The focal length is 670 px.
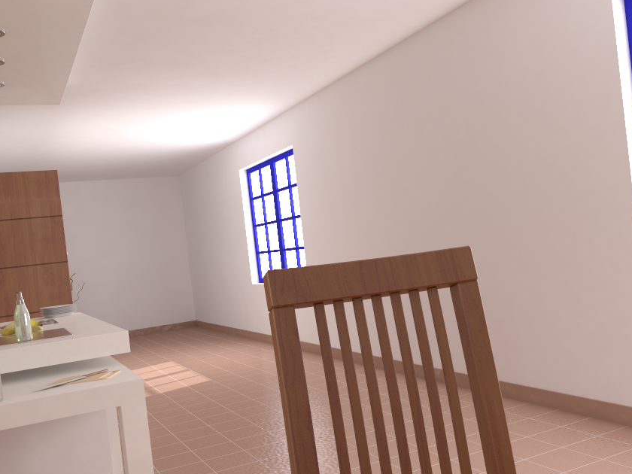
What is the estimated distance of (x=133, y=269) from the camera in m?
10.7

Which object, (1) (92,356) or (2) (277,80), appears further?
(2) (277,80)

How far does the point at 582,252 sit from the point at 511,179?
66 centimetres

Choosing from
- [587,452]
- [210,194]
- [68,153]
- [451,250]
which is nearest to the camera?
[451,250]

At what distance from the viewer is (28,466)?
2891mm

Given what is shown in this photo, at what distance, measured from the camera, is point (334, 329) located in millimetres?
6355

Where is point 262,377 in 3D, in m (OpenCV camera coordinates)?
(-0.46, 1.23, 5.84)

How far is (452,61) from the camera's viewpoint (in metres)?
4.37

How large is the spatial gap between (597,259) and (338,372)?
2764 millimetres

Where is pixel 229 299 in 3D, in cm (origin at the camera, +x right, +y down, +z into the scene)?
(-120, 87, 929)

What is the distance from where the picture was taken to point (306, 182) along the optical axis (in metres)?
6.60

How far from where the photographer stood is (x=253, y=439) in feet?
12.8

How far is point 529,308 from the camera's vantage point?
3.93 m

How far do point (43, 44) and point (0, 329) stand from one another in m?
1.81

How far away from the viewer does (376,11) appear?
13.7 feet

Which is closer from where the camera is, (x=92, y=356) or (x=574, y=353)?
(x=92, y=356)

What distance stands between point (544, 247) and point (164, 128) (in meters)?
4.55

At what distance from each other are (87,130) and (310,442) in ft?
21.1

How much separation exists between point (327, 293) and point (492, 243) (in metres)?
3.37

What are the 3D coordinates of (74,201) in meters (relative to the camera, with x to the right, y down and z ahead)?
(-3.72, -0.55, 10.39)

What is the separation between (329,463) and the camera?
3.32m

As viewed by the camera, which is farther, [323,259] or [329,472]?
[323,259]

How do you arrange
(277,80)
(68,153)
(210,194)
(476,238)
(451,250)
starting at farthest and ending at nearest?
(210,194) → (68,153) → (277,80) → (476,238) → (451,250)
